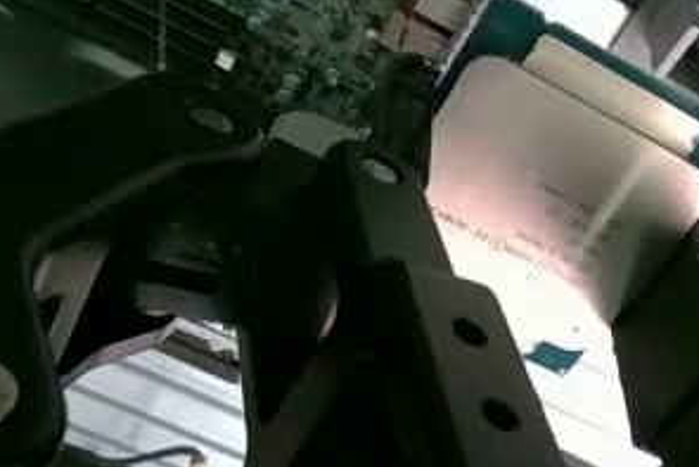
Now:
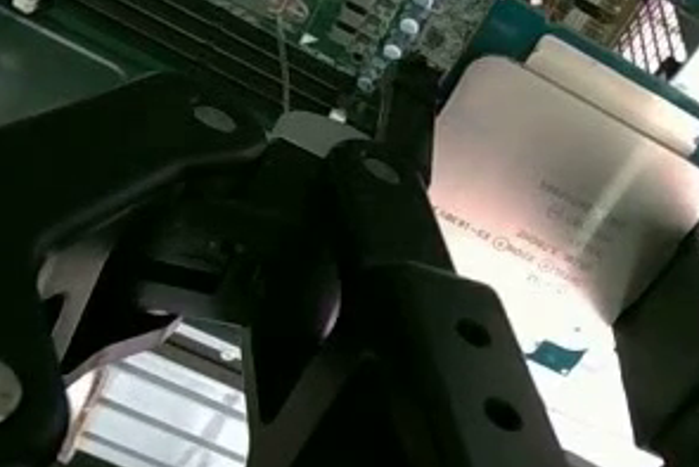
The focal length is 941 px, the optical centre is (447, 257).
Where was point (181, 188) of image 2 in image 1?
on the gripper
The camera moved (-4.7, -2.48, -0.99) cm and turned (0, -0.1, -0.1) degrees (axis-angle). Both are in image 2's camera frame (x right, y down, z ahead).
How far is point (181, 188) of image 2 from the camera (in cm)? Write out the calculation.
Match in image 1: it moves with the camera, so can't triangulate
Depth ~ 10.0 cm
